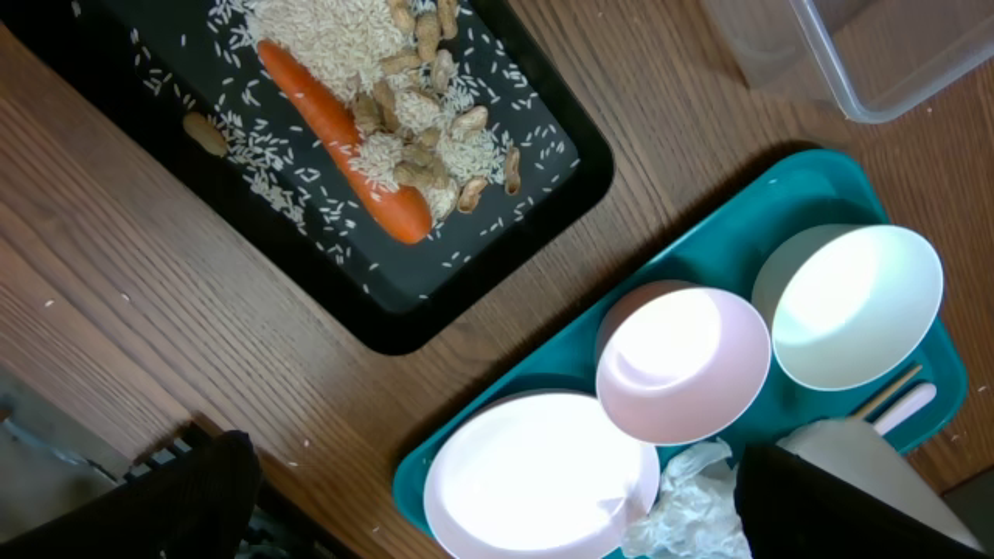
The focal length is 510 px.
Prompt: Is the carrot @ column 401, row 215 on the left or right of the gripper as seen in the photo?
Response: left

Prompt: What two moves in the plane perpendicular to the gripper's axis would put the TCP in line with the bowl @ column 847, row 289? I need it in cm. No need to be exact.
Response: 26 centimetres right / 10 centimetres down

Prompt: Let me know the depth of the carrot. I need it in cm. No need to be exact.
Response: 29 centimetres

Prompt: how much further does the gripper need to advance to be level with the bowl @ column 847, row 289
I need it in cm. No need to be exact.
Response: 26 centimetres

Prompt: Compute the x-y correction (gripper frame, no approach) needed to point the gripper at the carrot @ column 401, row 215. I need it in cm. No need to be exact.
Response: 6 centimetres left / 2 centimetres down

